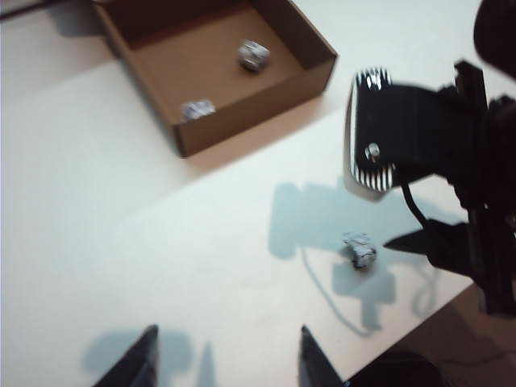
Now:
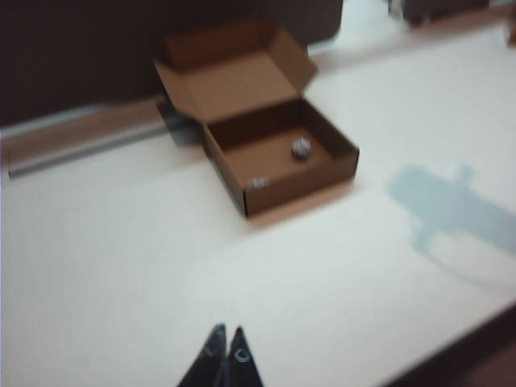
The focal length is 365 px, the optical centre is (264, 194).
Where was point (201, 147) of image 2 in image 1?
[100, 39]
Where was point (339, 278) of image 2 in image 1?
[308, 241]
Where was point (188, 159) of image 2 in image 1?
[84, 57]
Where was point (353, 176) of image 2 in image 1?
[325, 91]
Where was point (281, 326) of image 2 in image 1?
[238, 314]
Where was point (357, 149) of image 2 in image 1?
[334, 54]
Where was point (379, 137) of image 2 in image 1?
[357, 26]
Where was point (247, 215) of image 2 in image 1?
[184, 154]
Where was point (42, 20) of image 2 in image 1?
out of view
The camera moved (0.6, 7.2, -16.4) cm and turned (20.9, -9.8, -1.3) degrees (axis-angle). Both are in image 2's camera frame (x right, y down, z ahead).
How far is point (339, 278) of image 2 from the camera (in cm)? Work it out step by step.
Same point in image 1: (308, 241)
Lens distortion: small
Without the rotation = (308, 241) rotated by (-20.9, 9.8, 1.3) degrees = (381, 398)
Parallax in y = 398 - 278 = 120 px
Pixels from centre = 398 - 194 = 204 px
Depth = (focal length * move down - pixels from centre * move ahead) / parallax = (365 * 7.2 - 204 * (-16.4)) / 120 = (2628 - (-3345.6)) / 120 = 5973.6 / 120 = 49.8 cm
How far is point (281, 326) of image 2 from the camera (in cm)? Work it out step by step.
Same point in image 1: (238, 314)
Lens distortion: small
Without the rotation = (238, 314) rotated by (-20.9, 9.8, 1.3) degrees = (297, 491)
Parallax in y = 491 - 326 = 165 px
Pixels from centre = 491 - 194 = 297 px
Depth = (focal length * move down - pixels from centre * move ahead) / parallax = (365 * 7.2 - 297 * (-16.4)) / 165 = (2628 - (-4870.8)) / 165 = 7498.8 / 165 = 45.4 cm
